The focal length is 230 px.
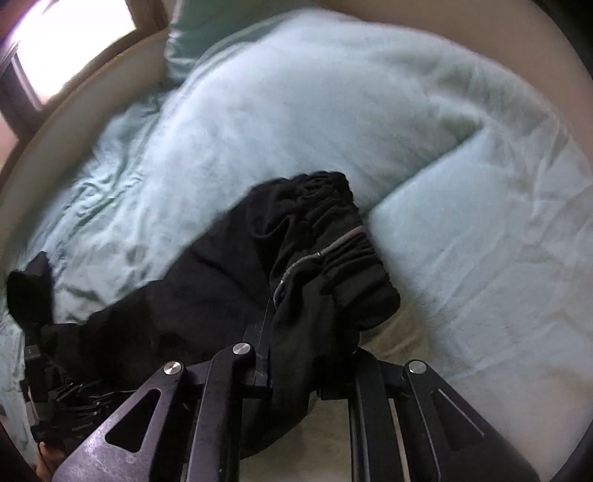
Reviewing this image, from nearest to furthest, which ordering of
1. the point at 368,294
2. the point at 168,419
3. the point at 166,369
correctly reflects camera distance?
the point at 168,419 → the point at 166,369 → the point at 368,294

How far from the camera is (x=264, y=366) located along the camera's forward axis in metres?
0.071

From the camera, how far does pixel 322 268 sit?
0.097 meters

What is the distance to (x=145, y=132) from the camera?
375mm

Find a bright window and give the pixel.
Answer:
[74,33]

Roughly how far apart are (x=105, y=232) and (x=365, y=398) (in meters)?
0.428

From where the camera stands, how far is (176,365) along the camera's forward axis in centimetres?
6.5

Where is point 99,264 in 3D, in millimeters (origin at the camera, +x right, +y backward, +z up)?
(-311, -263, -31)

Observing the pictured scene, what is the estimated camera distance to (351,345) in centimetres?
7.8

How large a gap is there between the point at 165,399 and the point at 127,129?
597 millimetres

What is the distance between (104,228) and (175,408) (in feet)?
1.299

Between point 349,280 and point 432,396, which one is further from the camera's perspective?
point 349,280

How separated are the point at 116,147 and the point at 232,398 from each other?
1.962ft

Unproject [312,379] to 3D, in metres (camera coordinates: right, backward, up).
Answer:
(0.006, -0.069, -0.046)

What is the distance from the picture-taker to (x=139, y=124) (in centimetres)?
38.6

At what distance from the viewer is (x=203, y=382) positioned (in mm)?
63

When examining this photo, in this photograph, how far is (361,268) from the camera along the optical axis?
9.2 centimetres

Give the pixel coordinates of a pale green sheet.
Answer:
(259, 111)

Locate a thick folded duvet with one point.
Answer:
(481,222)

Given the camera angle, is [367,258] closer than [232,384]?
No
